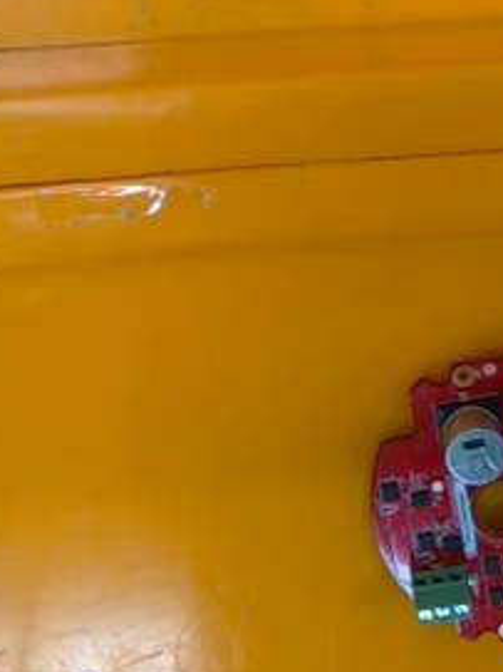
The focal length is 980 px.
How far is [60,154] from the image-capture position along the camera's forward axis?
0.173 meters

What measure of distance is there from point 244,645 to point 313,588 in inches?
1.10

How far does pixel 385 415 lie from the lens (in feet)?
0.871

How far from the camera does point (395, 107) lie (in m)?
0.173

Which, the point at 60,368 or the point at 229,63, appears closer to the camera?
the point at 229,63

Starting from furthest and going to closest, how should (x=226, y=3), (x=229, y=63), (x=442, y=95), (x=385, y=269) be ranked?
(x=385, y=269), (x=226, y=3), (x=229, y=63), (x=442, y=95)

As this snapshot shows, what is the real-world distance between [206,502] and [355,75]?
0.140 m

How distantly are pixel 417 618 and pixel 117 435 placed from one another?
0.106m

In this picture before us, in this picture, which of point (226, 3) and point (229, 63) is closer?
point (229, 63)

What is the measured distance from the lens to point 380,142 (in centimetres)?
17.5

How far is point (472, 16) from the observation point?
0.761ft

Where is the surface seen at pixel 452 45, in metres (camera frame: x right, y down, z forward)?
(0.042, -0.060, 0.202)

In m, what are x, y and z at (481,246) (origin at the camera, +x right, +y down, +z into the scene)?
(0.060, -0.023, 0.251)

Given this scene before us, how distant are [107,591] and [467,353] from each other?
122 millimetres

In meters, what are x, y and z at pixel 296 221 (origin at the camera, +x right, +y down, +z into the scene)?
(0.008, -0.021, 0.179)

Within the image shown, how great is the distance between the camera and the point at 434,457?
265mm

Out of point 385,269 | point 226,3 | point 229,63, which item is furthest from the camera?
point 385,269

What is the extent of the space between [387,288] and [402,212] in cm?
7.5

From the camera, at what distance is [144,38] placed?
0.230 m

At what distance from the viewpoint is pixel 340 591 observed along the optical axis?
284 mm

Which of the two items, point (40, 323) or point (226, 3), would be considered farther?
point (40, 323)

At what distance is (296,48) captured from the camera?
21.9cm
